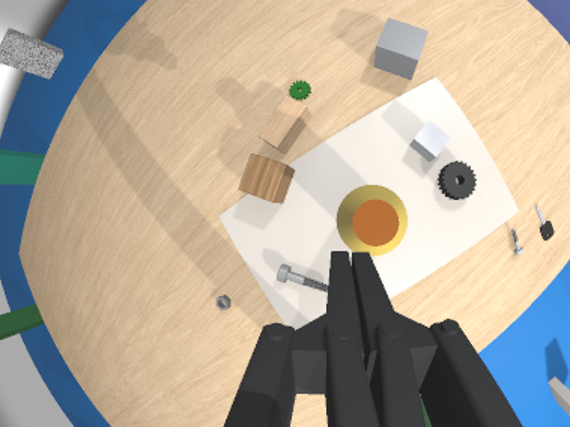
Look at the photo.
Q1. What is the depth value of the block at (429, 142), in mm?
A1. About 256 mm.

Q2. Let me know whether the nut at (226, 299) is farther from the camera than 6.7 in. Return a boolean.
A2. True

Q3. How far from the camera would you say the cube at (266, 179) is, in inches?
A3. About 11.6 in.

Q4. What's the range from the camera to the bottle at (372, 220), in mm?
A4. About 159 mm.

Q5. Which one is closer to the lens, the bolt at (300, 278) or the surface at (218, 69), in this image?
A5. The bolt at (300, 278).

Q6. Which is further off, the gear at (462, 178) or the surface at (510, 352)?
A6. The surface at (510, 352).

